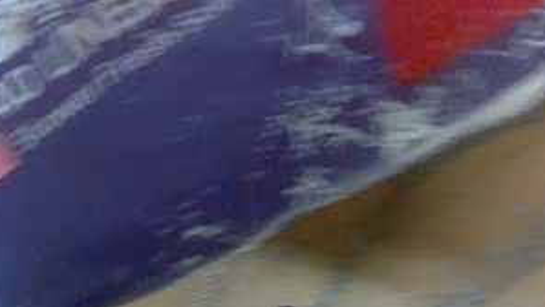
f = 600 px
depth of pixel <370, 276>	11.9 cm
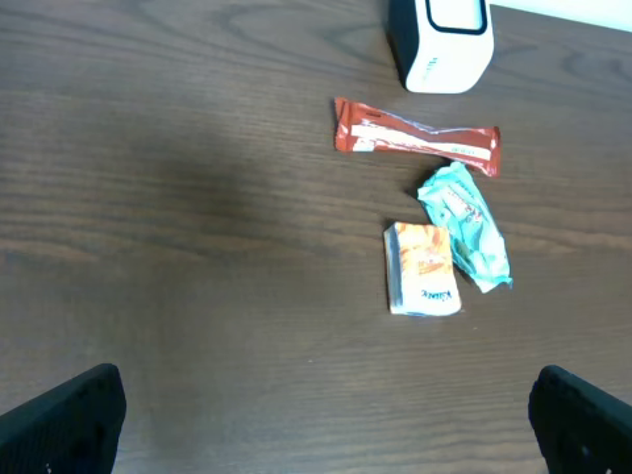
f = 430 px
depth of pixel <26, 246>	29.9 cm
